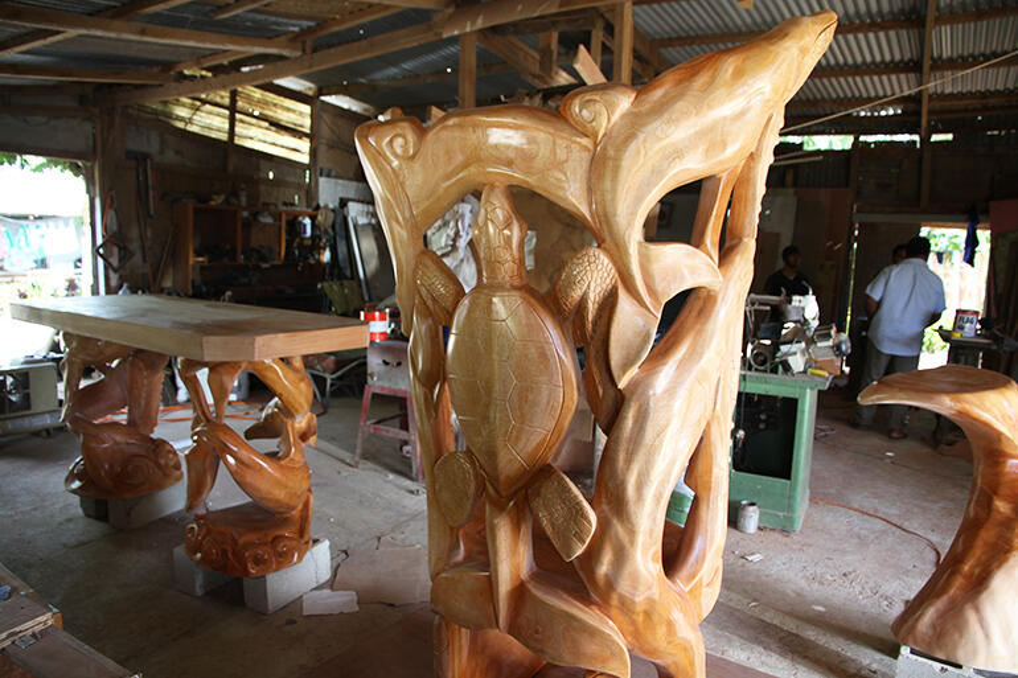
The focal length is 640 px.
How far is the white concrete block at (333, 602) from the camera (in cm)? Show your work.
Opposite edges: (301, 603), (357, 600)
Physical span ≈ 22.0 cm
Apparent span = √((357 − 301)² + (603 − 600)²) = 56 px
Depth = focal length × physical span / apparent span = 640 × 22.0 / 56 = 251.4 cm
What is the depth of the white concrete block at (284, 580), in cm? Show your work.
Opposite edges: (244, 603), (332, 556)
Physical span ≈ 39.6 cm
Apparent span = √((332 − 244)² + (603 − 556)²) = 100 px
Depth = focal length × physical span / apparent span = 640 × 39.6 / 100 = 253.4 cm
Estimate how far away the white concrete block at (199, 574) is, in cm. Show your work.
Opposite edges: (174, 548), (228, 583)
Physical span ≈ 26.5 cm
Apparent span = √((228 − 174)² + (583 − 548)²) = 64 px
Depth = focal length × physical span / apparent span = 640 × 26.5 / 64 = 265.0 cm
